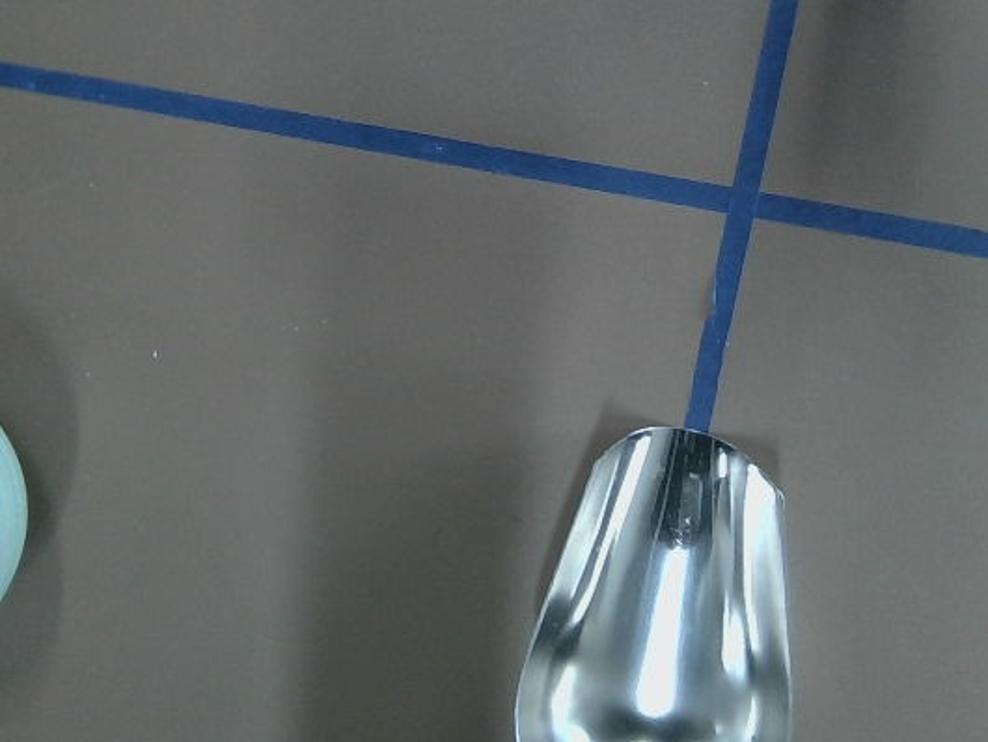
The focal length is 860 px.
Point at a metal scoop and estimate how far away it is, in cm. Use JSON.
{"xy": [655, 679], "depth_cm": 31.5}
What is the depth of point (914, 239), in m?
0.32
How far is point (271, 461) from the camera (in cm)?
35.0
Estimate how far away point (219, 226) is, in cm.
34.5
